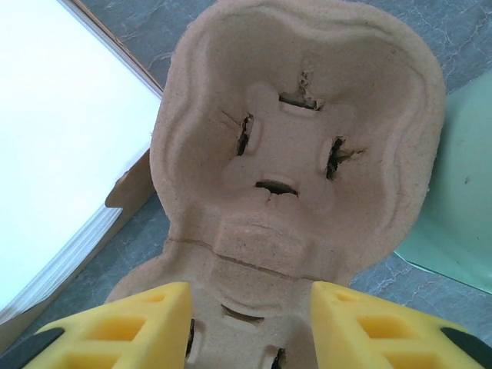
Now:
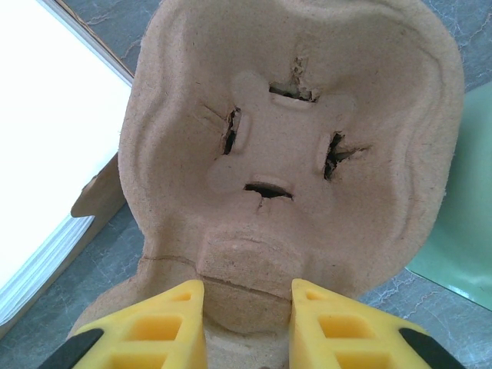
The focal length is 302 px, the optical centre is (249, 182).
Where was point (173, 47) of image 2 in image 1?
[198, 62]
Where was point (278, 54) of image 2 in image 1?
[287, 68]
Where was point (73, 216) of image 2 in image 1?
[106, 206]
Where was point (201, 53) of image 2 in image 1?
[220, 67]
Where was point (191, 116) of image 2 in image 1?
[211, 120]
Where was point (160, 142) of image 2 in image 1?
[185, 142]
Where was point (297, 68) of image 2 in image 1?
[303, 81]
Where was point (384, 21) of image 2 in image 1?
[377, 42]
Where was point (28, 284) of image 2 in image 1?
[63, 265]
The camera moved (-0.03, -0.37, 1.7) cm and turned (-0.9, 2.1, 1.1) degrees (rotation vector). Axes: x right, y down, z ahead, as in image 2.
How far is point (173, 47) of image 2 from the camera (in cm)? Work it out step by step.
Same point in image 1: (198, 62)
Lens distortion: small
Without the rotation = (198, 62) rotated by (0.9, -2.1, -1.1) degrees = (184, 57)
Shift in x = 184 - 173 = 11 px
Pixels from centre = 184 - 249 = -65 px
Depth = (focal length * move right - pixels from centre * move ahead) / shift = (302 * (-0.03) - (-65) * 1.7) / 11 = (-9.06 - (-110.5)) / 11 = 101.44 / 11 = 9.2 cm
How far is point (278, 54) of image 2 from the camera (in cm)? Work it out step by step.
Same point in image 1: (287, 68)
Lens distortion: small
Without the rotation = (287, 68) rotated by (0.9, -2.1, -1.1) degrees = (274, 62)
Shift in y = 62 - 54 = 8 px, too small to triangulate
Estimated depth ~ 11.0 cm
